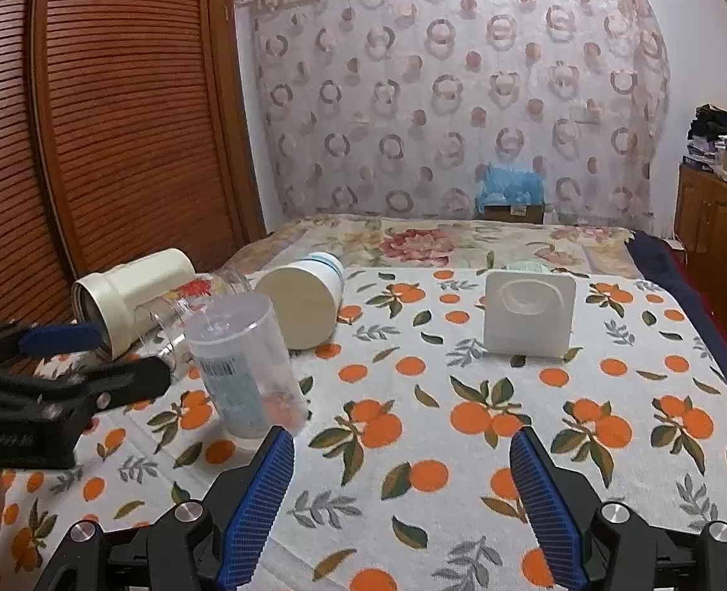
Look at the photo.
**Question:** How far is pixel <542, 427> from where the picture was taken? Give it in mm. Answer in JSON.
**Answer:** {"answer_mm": 201}

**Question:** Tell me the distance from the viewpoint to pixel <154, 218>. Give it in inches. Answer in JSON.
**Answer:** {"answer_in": 42.0}

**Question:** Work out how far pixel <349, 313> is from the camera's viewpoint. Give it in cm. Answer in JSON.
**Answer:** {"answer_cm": 35.5}

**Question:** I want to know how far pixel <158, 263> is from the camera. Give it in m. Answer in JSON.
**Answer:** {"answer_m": 0.388}

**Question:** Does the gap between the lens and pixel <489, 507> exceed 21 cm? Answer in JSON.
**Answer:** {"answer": false}

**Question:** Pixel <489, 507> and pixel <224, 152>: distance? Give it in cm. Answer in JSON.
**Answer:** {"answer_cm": 146.0}

